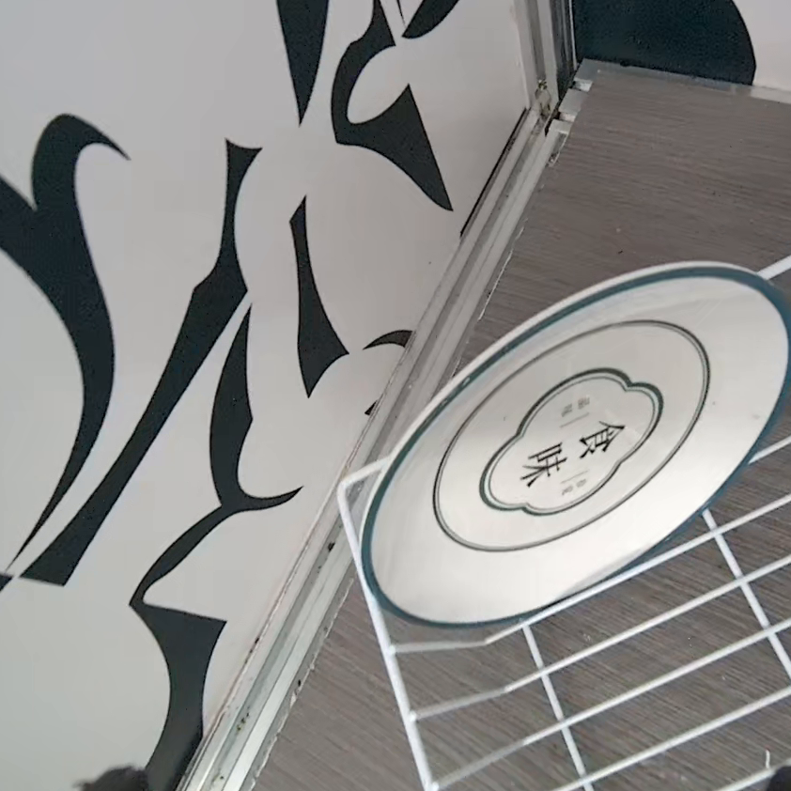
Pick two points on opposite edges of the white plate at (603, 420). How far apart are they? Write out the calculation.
Real span ≈ 18.7 cm
Opposite edges: (376, 594), (778, 292)
Span in pixels = √((778 - 376)² + (594 - 292)²) = 503 px
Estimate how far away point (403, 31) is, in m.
0.37
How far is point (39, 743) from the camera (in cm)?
31.7
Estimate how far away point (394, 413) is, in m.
0.47
